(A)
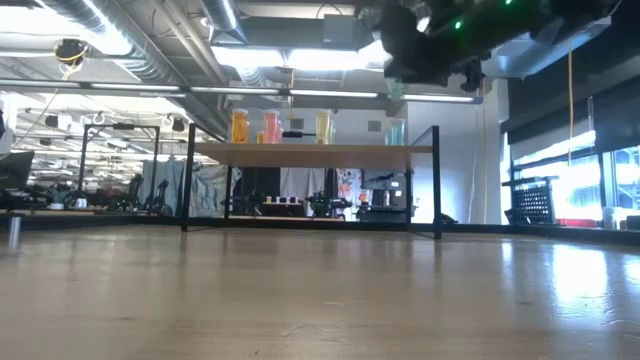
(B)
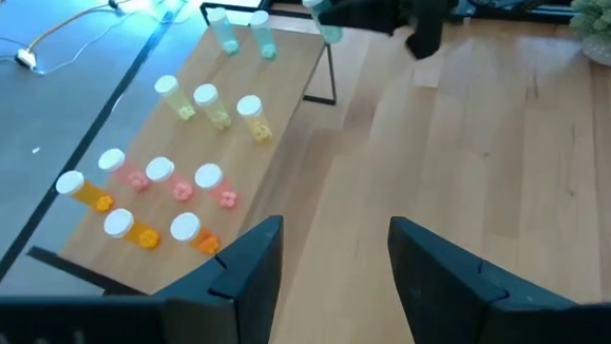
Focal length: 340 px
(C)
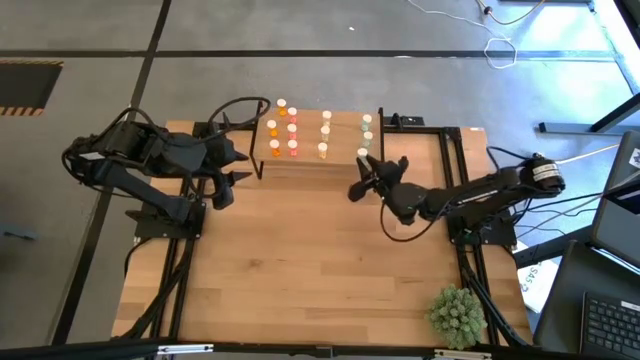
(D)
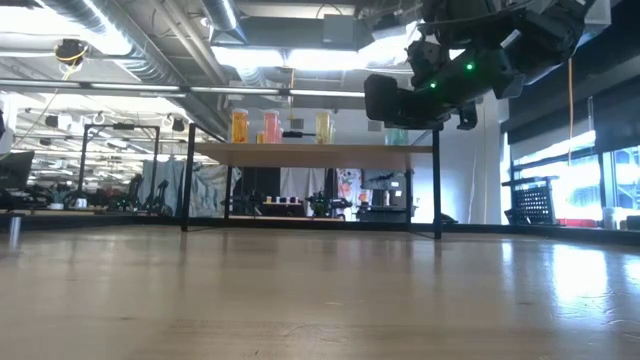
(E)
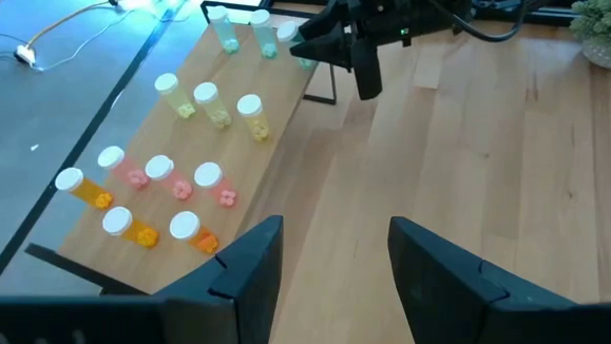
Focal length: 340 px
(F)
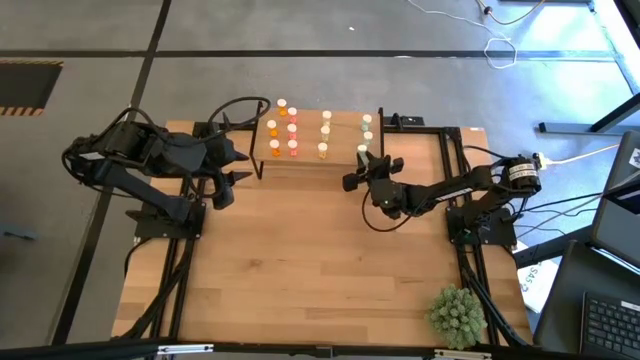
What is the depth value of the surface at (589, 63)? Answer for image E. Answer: Somewhere near 0.594 m.
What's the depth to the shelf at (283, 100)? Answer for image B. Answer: About 0.452 m.
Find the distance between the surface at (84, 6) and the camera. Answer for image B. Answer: About 2.591 m.
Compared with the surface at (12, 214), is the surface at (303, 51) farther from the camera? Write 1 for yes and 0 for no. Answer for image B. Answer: 0
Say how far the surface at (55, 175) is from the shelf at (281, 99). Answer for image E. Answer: ~1.845 m
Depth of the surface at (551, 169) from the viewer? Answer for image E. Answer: The camera is 0.506 m from the surface at (551, 169).
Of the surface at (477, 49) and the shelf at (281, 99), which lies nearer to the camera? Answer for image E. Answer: The shelf at (281, 99).
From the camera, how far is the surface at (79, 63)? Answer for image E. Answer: That's 2.224 m.
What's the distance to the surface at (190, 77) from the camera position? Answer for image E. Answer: About 0.495 m from the camera.
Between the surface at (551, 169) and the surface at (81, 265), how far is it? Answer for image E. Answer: 0.625 m
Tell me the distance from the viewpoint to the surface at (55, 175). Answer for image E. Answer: Around 1.775 m.
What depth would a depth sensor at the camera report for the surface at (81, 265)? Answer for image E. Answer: The camera is 0.341 m from the surface at (81, 265).
